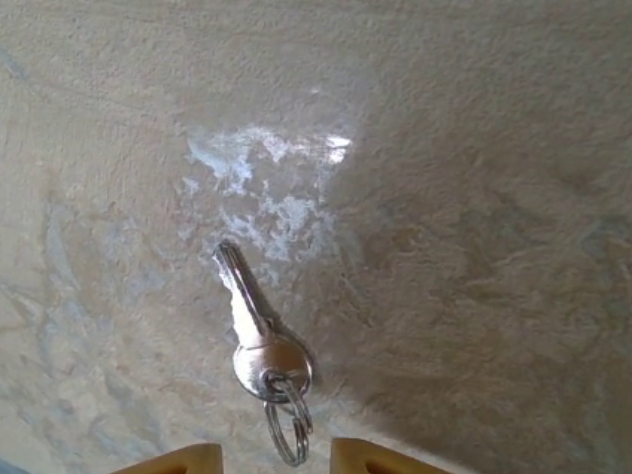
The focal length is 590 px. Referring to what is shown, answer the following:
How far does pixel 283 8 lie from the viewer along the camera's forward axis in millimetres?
70

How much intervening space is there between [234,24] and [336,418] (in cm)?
6.6

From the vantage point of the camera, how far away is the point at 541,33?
0.060 meters

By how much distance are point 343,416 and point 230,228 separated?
0.127ft

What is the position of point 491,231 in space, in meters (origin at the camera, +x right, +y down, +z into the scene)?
(0.021, -0.001, 0.072)

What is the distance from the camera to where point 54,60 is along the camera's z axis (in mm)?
90

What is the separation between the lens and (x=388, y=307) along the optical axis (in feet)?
0.280

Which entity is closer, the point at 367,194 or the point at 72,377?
the point at 367,194

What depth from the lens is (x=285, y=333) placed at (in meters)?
0.097

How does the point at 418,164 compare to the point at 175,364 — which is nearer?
the point at 418,164

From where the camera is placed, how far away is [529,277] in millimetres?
73

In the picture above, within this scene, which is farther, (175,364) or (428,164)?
(175,364)

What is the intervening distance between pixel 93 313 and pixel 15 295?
1.04 inches

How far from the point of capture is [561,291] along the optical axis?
0.237 ft

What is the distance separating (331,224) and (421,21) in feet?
0.096

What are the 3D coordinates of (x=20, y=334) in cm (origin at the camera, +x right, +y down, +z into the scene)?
(-7.5, 2.5, 14.2)

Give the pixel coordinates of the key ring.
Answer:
[286,427]

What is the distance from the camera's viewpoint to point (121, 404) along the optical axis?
0.136m
